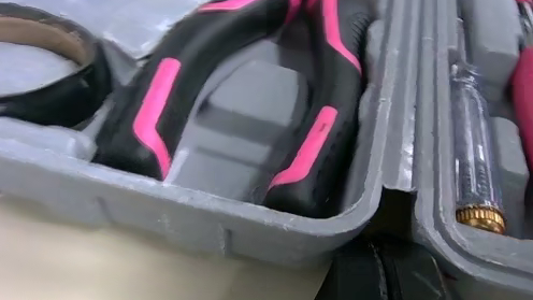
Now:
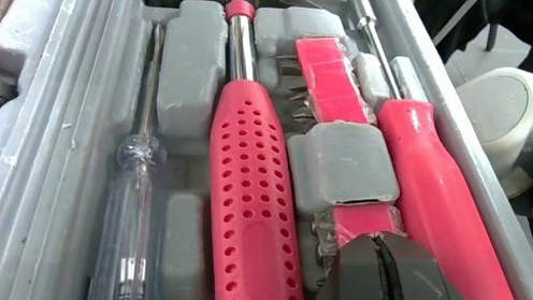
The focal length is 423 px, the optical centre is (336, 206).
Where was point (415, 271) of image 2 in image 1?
on the gripper
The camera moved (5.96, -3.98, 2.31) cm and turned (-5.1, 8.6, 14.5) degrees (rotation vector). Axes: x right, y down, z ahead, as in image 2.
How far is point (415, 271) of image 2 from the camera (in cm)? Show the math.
In image 1: it moves with the camera, so can't triangulate
Estimated depth ≈ 7.3 cm
